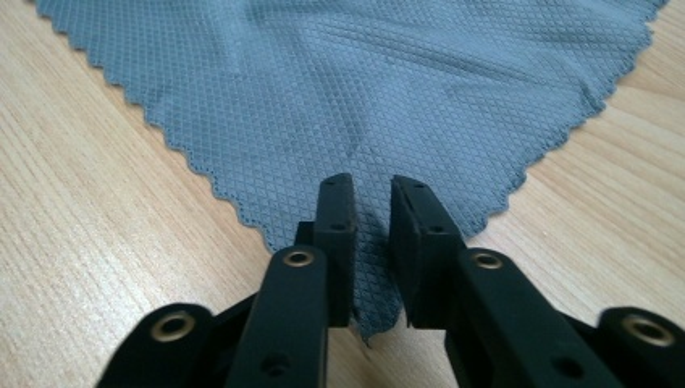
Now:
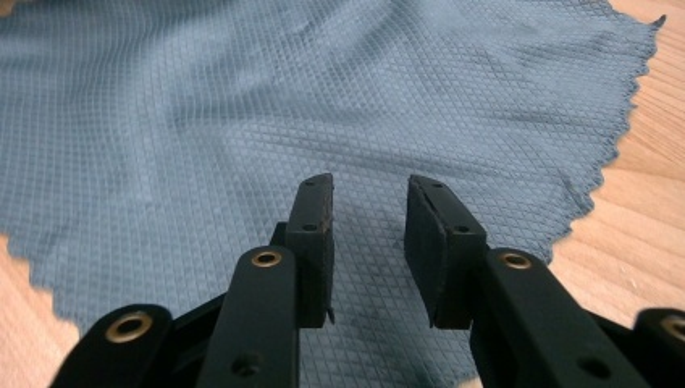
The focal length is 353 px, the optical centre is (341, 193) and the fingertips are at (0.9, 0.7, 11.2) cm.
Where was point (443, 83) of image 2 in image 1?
[484, 5]
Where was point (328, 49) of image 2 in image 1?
out of view
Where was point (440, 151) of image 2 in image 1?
[481, 55]
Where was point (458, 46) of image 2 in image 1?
out of view
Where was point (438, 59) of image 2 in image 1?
out of view
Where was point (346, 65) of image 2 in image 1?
out of view
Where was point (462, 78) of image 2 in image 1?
[503, 1]
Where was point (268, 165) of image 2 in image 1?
[338, 54]
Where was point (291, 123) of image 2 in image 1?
[358, 20]
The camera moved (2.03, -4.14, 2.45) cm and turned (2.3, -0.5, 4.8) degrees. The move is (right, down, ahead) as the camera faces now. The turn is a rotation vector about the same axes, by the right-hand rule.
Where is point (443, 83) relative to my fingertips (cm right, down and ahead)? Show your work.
Same point in image 1: (484, 5)
Lens distortion: small
Without the rotation = (484, 5) rotated by (-2.3, 0.5, -4.8) degrees = (469, 11)
Shift in y = 11 - 83 = -72 px
Pixels from centre = 11 - 193 = -182 px
Depth = (focal length * move down - pixels from centre * move ahead) / shift = (353 * (-4.14) - (-182) * 2.45) / (-72) = (-1461.42 - (-445.9)) / (-72) = -1015.52 / (-72) = 14.1 cm
Right of the camera = (x - centre x) * depth / focal length = (443 - 341) * 14.1 / 353 = 4.1 cm
Down from the camera = (y - centre y) * depth / focal length = (83 - 193) * 14.1 / 353 = -4.4 cm
From the fingertips = (right, down, depth) - fingertips = (4.1, -4.4, 14.1) - (0.9, 0.7, 11.2) = (3.2, -5.1, 2.9) cm
Between the fingers? no
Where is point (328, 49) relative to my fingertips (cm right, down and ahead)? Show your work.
Same point in image 1: out of view, so can't triangulate
Estimated depth ~ 15.2 cm
Right of the camera = (x - centre x) * depth / focal length = (328 - 341) * 15.2 / 353 = -0.6 cm
Down from the camera = (y - centre y) * depth / focal length = (49 - 193) * 15.2 / 353 = -6.2 cm
From the fingertips = (right, down, depth) - fingertips = (-0.6, -6.2, 15.2) - (0.9, 0.7, 11.2) = (-1.5, -6.9, 4.0) cm
Between the fingers? no
